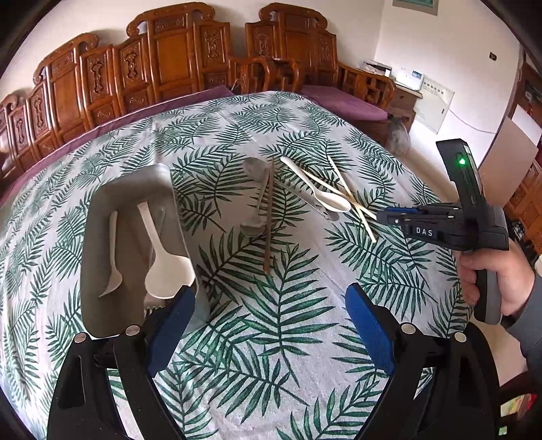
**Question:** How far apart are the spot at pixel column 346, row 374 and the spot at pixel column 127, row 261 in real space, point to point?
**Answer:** roughly 26.7 cm

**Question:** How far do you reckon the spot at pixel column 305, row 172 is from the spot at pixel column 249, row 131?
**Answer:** About 18.4 cm apart.

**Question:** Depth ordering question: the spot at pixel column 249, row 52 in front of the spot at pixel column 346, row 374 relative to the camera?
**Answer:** no

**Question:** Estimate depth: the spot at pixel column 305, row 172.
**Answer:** Its depth is about 31.8 cm.

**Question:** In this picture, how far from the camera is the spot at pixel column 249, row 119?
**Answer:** Its depth is about 44.9 cm.

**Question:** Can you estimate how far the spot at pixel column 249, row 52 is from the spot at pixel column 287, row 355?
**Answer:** Around 141.7 cm, point to point.

